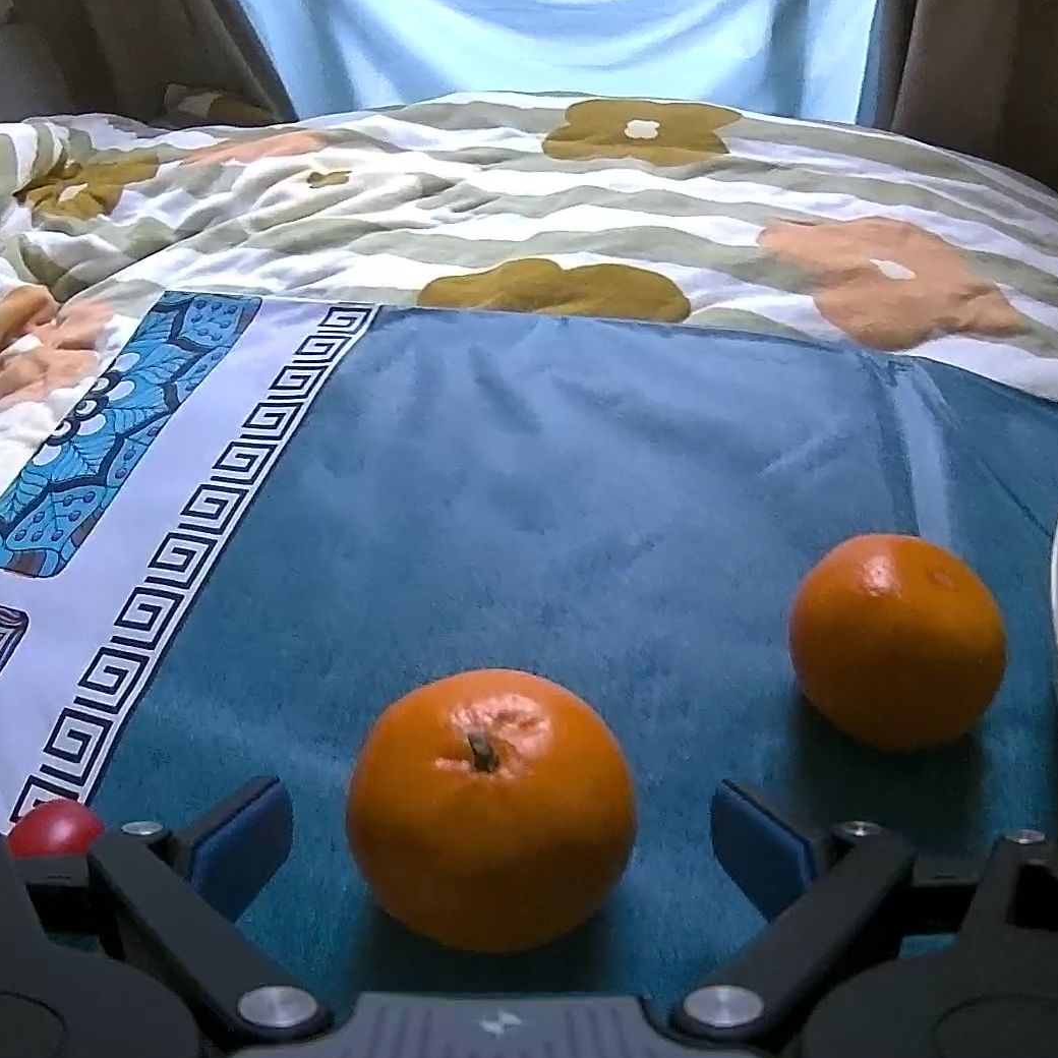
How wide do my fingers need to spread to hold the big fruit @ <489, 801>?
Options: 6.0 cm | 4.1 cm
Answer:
6.0 cm
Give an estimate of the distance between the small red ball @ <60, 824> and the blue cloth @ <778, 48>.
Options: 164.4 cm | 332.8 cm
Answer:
164.4 cm
